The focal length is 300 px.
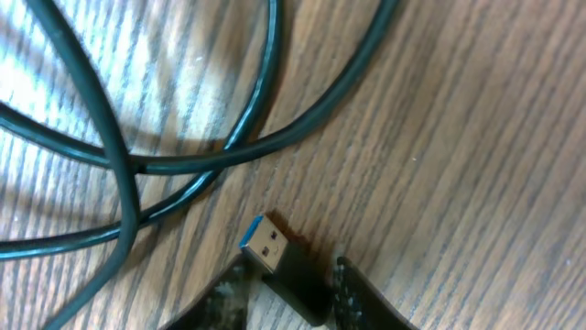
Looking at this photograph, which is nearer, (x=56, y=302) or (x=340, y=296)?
(x=340, y=296)

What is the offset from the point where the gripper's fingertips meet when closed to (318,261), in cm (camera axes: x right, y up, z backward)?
(0.9, 0.1, -0.5)

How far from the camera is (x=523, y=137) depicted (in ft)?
0.320

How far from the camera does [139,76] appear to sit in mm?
79

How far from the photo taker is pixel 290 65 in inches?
3.28

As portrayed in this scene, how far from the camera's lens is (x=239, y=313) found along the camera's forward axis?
78 millimetres

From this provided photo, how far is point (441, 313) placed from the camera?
114 mm

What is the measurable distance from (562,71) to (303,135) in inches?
3.37

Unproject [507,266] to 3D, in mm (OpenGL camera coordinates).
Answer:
(81, -38, -111)

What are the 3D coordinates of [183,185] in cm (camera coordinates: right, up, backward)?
(-3.3, -0.6, -8.9)

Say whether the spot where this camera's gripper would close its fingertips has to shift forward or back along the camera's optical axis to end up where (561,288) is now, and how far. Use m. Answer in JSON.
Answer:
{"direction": "forward", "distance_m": 0.022}

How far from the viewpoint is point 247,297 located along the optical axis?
89mm

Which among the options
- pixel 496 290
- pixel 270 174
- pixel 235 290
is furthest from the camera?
pixel 496 290

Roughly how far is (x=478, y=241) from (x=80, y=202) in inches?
5.22

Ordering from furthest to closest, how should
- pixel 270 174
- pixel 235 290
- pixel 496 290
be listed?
pixel 496 290 > pixel 270 174 > pixel 235 290

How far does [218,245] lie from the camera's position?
0.096 meters

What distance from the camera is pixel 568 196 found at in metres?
0.106

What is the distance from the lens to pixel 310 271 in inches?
3.69

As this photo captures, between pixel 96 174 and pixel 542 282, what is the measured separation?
0.535 ft

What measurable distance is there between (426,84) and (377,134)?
21 mm

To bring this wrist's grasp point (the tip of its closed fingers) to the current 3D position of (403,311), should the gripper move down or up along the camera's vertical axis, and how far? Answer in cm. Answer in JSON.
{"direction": "down", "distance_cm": 2.1}

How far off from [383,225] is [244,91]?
6.2cm

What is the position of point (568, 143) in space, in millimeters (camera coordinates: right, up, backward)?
(93, 8, -100)

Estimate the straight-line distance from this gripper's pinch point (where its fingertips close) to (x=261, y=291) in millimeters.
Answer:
15

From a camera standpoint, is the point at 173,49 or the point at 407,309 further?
the point at 407,309

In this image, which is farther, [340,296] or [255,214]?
[255,214]

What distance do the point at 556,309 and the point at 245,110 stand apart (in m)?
0.146
